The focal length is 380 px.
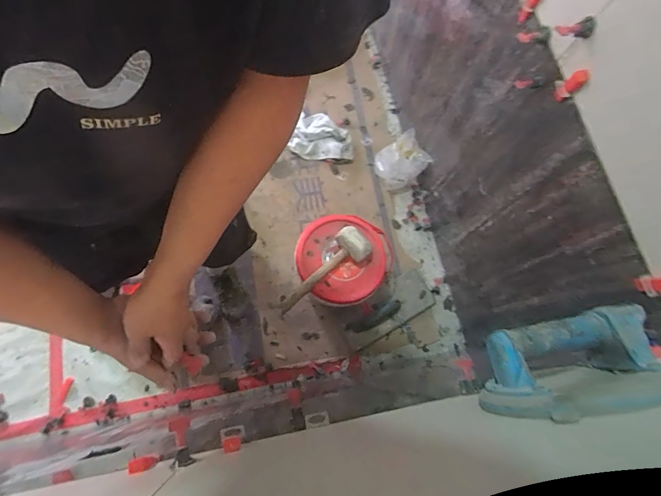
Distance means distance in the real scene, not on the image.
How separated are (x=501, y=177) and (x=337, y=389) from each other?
780 mm

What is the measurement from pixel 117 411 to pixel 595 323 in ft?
4.088

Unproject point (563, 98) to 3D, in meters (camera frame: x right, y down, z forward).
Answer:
(0.407, -0.264, 0.698)

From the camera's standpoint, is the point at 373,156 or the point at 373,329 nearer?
the point at 373,329

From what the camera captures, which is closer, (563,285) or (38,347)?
(563,285)

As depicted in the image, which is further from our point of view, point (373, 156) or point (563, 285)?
point (373, 156)

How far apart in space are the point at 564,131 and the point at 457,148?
412 millimetres

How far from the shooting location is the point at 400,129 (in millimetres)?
1450

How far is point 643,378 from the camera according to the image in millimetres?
428

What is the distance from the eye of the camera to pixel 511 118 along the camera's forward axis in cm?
86.7

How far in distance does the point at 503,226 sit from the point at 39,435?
146.8 cm

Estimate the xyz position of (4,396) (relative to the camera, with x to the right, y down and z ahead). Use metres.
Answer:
(-1.035, 0.473, 1.113)

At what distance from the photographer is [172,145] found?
31.9cm

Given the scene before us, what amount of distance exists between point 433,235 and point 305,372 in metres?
0.643

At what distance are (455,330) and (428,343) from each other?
0.322 feet

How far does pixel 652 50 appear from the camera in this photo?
1.766ft

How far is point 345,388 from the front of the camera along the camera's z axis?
120.5cm

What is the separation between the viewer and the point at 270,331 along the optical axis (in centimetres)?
123.6

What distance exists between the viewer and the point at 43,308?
1.273 ft

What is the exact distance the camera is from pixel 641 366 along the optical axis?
1.361 feet

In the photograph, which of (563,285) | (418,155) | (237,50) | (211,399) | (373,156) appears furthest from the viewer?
(373,156)

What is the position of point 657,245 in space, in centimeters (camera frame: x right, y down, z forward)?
(46.9, -0.3, 58.3)

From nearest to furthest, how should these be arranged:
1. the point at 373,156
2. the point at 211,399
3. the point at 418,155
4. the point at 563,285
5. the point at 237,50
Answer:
the point at 237,50
the point at 563,285
the point at 211,399
the point at 418,155
the point at 373,156
